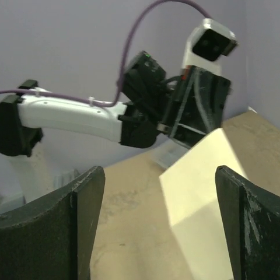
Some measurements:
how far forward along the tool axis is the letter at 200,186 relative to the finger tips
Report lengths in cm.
6.2 cm
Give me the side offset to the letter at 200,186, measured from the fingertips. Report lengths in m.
0.040 m right
